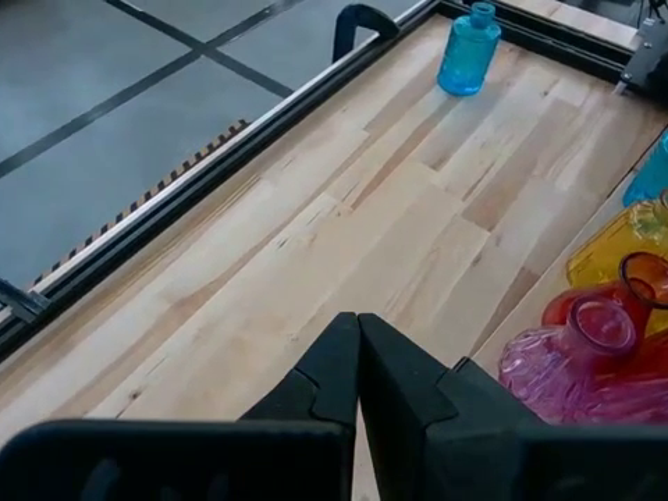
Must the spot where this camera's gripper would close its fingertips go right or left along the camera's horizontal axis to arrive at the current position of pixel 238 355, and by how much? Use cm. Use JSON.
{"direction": "left", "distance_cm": 9.2}

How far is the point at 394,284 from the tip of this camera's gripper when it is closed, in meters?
0.349

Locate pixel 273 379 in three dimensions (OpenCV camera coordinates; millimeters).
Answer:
(-53, 112, 390)

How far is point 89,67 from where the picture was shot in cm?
201.8

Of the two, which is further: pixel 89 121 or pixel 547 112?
pixel 89 121

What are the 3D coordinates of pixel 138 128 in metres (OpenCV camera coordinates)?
(-0.796, -0.495, 1.805)

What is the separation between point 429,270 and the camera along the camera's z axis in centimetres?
46.6

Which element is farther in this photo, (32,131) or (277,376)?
(32,131)

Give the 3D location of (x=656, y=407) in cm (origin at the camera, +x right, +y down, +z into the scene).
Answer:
(19.3, 9.4, 27.3)

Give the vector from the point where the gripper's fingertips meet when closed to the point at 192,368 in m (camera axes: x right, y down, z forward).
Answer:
(-0.131, 0.083, 0.280)

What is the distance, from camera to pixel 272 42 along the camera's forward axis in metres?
2.225

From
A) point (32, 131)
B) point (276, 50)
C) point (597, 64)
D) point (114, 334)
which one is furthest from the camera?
point (276, 50)

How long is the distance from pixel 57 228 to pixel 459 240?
1.476 metres

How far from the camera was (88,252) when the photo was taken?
1.436 ft

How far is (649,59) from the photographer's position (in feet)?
2.210

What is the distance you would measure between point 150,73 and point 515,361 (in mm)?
2144

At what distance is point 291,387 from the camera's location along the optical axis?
0.067 m

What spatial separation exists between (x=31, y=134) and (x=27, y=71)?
0.448m

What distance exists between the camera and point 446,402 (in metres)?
0.063

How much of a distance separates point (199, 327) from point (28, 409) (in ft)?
0.494

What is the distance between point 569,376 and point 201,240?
352 mm

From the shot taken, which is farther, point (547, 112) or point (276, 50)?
point (276, 50)

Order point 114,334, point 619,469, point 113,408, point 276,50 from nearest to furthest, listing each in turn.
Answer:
point 619,469
point 113,408
point 114,334
point 276,50

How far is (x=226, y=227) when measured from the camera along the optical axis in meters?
0.479

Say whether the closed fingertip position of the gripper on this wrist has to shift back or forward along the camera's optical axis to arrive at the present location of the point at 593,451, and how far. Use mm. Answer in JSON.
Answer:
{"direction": "back", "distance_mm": 74}

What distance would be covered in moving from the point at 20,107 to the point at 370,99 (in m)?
1.865

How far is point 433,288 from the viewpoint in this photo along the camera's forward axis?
45.4 cm
